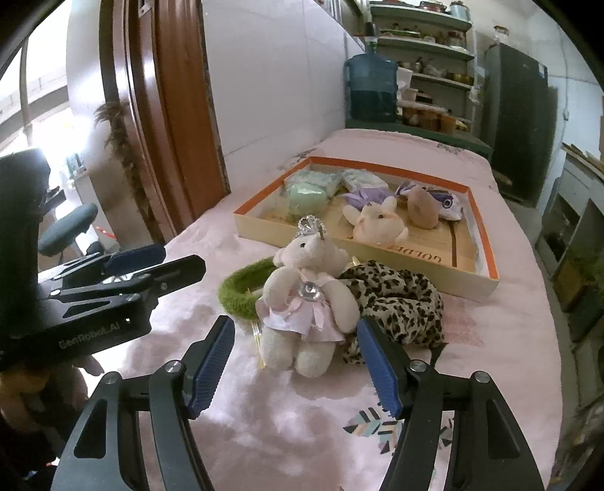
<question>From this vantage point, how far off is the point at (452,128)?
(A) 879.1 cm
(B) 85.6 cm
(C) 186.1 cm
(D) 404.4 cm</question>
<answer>(B)</answer>
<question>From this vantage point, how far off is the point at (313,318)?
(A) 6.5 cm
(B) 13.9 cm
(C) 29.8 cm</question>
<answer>(B)</answer>
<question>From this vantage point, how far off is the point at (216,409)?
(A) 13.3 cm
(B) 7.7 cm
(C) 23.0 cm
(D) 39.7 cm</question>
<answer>(A)</answer>
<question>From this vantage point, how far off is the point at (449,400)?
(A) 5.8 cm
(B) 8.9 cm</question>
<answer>(A)</answer>
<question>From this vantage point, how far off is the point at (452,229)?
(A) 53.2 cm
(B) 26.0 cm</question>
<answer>(B)</answer>
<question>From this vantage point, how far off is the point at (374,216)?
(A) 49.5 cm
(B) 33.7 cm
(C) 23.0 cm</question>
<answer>(C)</answer>
